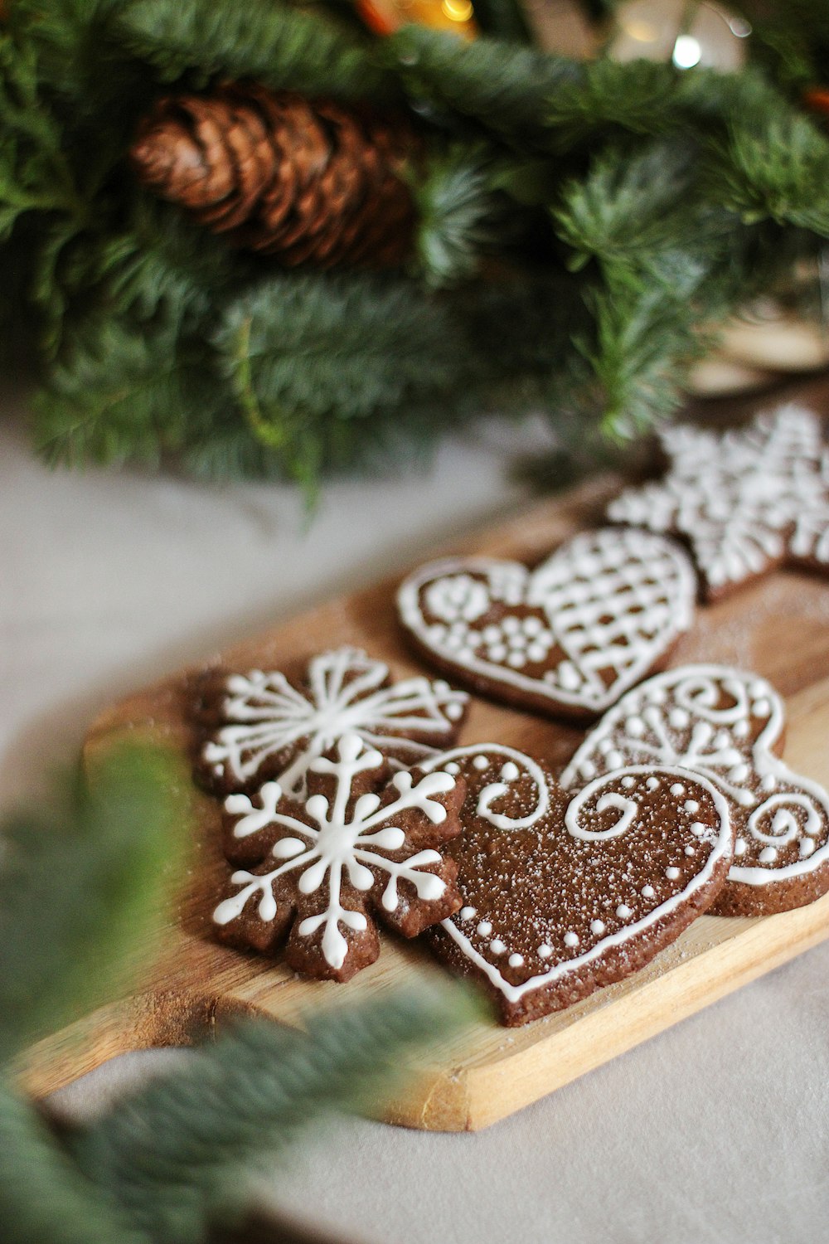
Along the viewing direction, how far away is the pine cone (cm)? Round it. 43 centimetres from the camera.
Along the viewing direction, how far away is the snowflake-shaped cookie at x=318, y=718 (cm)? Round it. 42 centimetres from the camera.
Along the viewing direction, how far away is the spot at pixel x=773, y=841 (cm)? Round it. 38 centimetres from the camera.
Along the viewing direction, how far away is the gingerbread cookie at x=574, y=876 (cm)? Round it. 37 centimetres from the camera.
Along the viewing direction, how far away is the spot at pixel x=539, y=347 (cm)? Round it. 51 centimetres from the camera.
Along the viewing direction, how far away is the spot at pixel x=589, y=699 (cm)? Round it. 43 centimetres from the camera.
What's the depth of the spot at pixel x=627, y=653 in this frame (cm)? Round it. Approximately 44 centimetres.
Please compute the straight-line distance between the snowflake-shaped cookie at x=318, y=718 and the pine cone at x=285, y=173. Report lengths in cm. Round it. The distance is about 15 centimetres.
